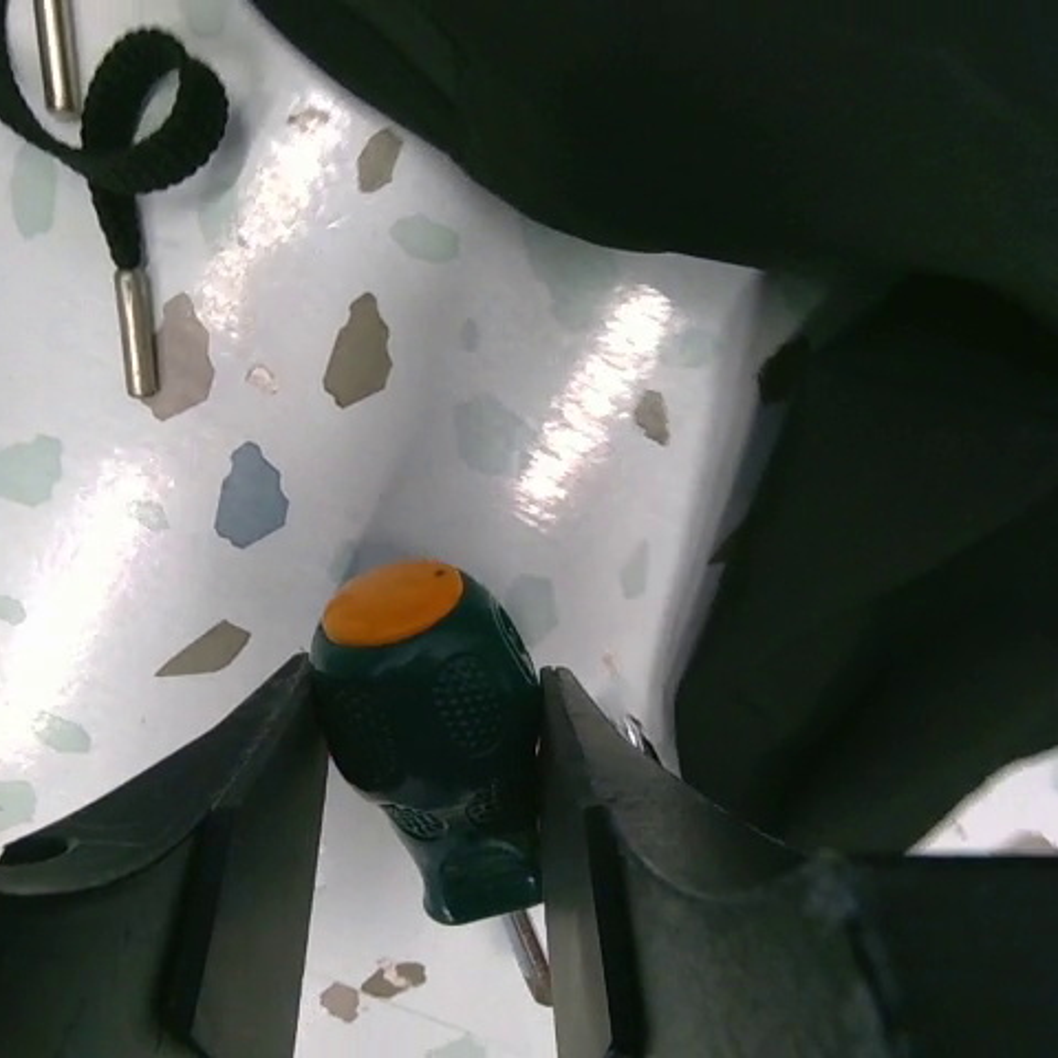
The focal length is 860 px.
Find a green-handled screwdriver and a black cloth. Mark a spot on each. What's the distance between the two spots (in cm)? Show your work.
Green-handled screwdriver: at (426, 682), depth ≈ 12.5 cm
Black cloth: at (944, 600), depth ≈ 14.7 cm
Difference in the image plane ≈ 8.8 cm
Depth difference = 14.7 - 12.5 = 2.2 cm
Total distance = sqrt(difference in the image plane^2 + depth difference^2) = sqrt(8.8^2 + 2.2^2) = 9.1 cm
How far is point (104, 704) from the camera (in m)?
0.16
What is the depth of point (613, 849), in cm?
7.3
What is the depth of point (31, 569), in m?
0.15
